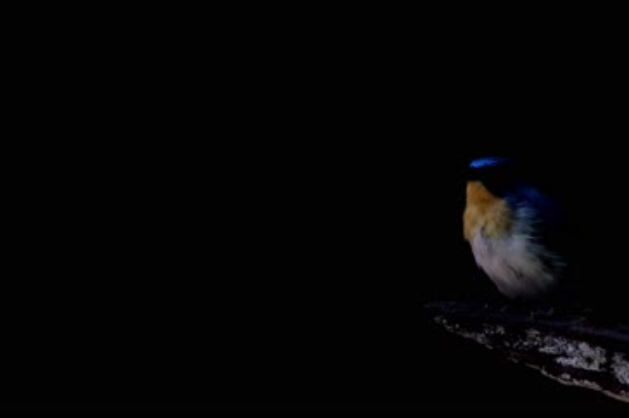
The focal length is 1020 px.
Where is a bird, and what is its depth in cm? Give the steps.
Location: (514, 230)
Opposite edges: (482, 158), (552, 308)
Size in the image = sqrt((552 - 482)^2 + (308 - 158)^2) = 166 px
Actual size ≈ 9.0 cm
Depth = focal length * actual size / size in the image = 1020 * 9.0 / 166 = 55.3 cm
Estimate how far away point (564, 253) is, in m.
0.546
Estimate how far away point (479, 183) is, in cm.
56.1
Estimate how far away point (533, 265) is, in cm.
54.8
